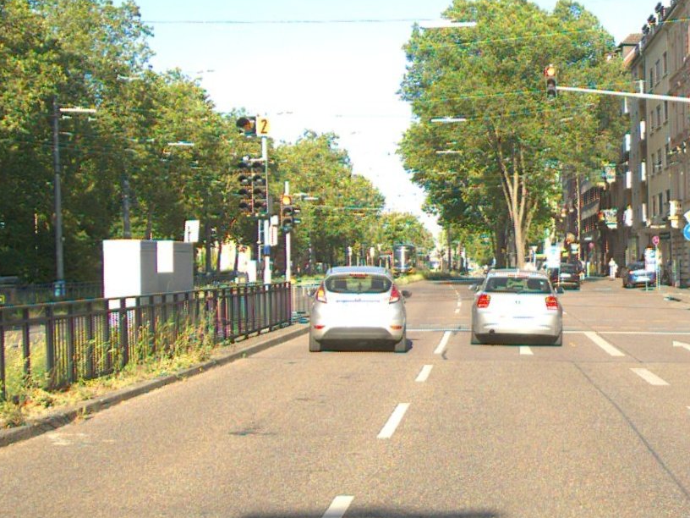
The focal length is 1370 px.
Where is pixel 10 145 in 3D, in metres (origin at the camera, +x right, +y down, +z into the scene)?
(-17.07, -5.61, 73.82)

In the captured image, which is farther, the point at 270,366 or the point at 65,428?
the point at 270,366

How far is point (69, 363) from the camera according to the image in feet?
50.1

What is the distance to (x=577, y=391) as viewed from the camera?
648 inches

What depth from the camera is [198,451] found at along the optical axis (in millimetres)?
11448

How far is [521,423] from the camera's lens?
43.1 ft

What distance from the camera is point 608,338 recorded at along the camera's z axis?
2822 centimetres

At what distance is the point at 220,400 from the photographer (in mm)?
15544

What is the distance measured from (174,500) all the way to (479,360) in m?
13.0

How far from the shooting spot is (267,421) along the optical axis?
44.1ft

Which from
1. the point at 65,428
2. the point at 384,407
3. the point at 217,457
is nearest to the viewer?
the point at 217,457

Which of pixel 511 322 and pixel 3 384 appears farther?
pixel 511 322

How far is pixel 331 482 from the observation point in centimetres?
985

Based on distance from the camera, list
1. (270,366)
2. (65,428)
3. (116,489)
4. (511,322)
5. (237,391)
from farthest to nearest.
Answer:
(511,322)
(270,366)
(237,391)
(65,428)
(116,489)

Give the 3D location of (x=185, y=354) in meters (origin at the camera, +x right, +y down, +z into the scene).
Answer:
(-2.24, 1.28, 19.90)

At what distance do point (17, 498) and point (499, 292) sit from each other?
1735 centimetres

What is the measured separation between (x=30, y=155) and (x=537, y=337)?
4952 cm

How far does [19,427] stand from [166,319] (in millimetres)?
7194

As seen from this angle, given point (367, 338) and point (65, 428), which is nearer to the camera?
point (65, 428)

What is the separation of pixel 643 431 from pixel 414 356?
10.2 meters

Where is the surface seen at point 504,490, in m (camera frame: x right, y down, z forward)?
(1.08, 1.51, 9.29)

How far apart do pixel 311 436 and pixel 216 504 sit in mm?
3418

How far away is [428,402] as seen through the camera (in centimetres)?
1514
